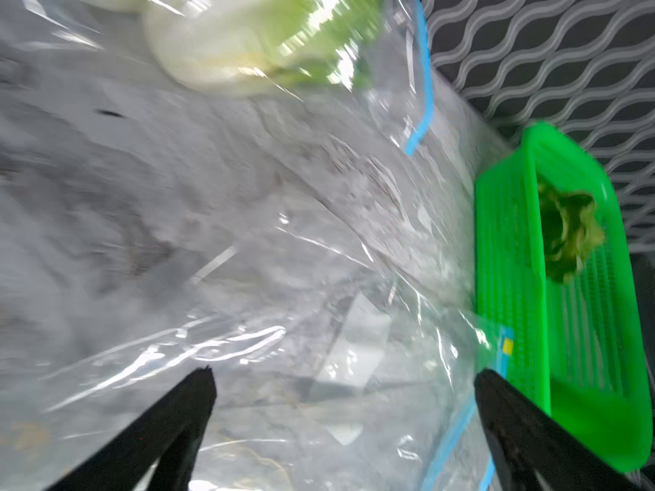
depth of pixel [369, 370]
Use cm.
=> 28.0
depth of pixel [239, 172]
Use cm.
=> 24.9
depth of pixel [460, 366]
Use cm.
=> 33.6
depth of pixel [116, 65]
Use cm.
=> 22.0
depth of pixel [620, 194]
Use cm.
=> 48.8
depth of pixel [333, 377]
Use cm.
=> 26.2
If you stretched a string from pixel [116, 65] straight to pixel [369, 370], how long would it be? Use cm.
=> 32.9
